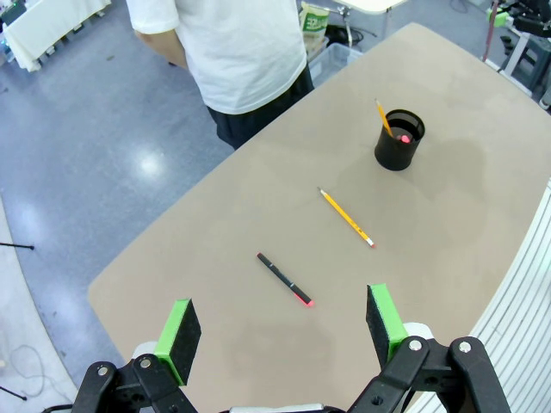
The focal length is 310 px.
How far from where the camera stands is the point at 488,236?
53.9 centimetres

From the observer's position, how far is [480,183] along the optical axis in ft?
1.93

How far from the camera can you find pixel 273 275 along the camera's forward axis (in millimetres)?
556

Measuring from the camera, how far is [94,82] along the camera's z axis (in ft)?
7.41

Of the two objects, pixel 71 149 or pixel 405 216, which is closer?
pixel 405 216

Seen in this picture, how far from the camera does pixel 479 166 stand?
60.3cm

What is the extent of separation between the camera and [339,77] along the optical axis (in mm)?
733

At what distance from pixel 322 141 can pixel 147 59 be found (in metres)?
2.30

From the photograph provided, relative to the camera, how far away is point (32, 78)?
2.52 m

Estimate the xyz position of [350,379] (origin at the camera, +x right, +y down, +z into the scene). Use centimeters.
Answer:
(12.4, 28.4, 47.0)

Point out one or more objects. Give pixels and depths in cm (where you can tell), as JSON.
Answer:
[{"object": "black mesh pen holder", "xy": [400, 140]}, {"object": "yellow pencil", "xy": [346, 218], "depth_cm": 58.2}]

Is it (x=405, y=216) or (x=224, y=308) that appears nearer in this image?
(x=224, y=308)

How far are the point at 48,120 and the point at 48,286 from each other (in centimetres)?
153.6

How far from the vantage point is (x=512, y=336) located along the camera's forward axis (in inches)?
22.12

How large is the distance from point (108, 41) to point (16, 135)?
51.60 inches

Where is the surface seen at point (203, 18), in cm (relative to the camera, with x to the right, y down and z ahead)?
(-16.7, -43.4, 59.4)

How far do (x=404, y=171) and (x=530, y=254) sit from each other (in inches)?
17.90

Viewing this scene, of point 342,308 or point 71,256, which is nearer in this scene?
point 342,308
